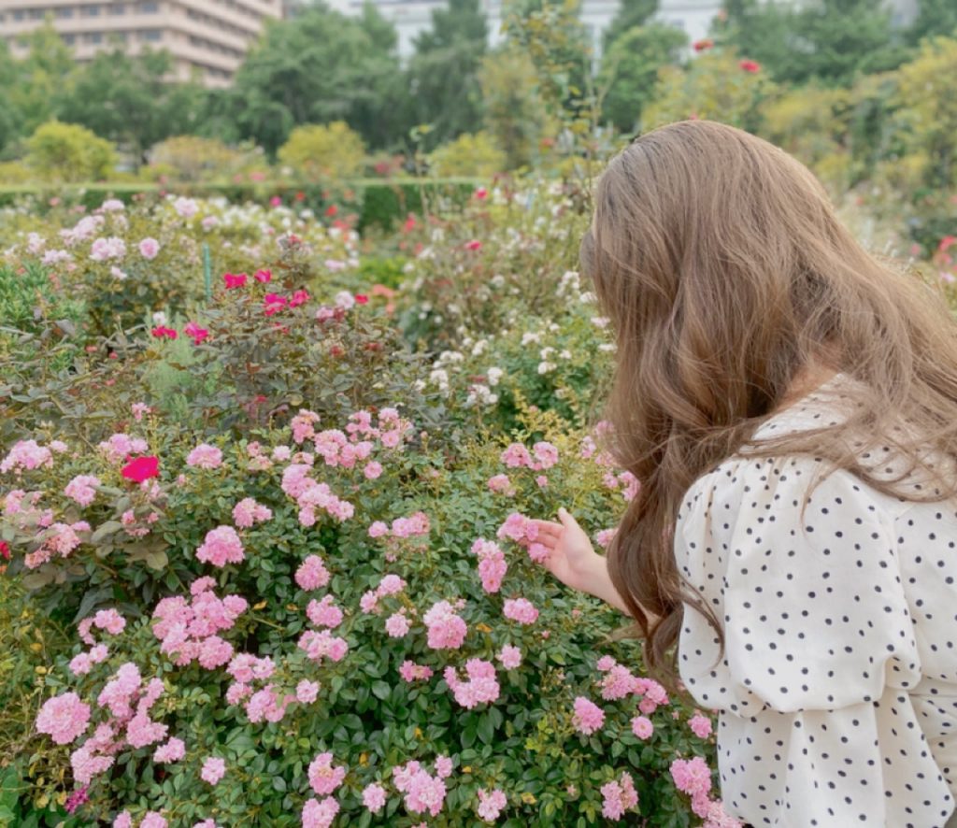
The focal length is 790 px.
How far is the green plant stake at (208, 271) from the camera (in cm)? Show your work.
Endpoints: (206, 243), (209, 299)
Actual span ≈ 20.6 cm
Span in pixels = sqrt((209 - 206)^2 + (299 - 243)^2) = 56 px
Distance from the camera = focal length * actual span / span in pixels = 790 * 20.6 / 56 = 290.6 cm
